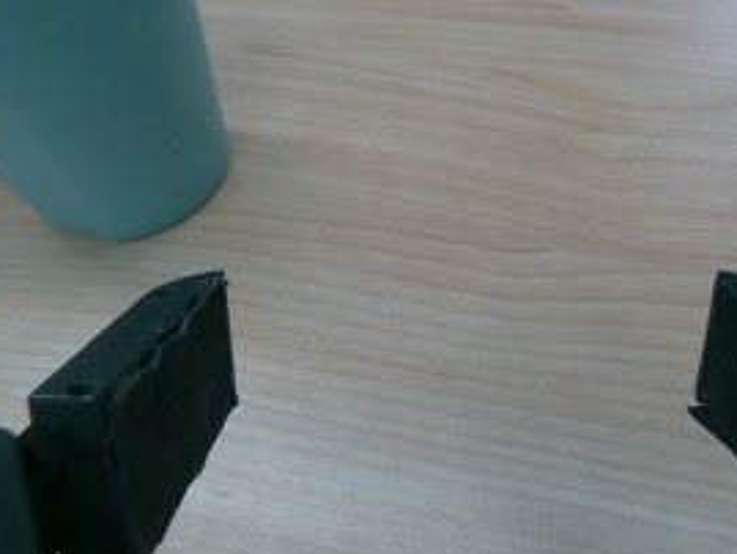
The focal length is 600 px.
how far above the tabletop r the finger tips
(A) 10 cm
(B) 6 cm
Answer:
B
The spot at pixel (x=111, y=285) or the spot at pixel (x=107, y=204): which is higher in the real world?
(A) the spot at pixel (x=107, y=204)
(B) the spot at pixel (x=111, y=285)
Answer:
A
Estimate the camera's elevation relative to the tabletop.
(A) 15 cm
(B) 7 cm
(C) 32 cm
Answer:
A
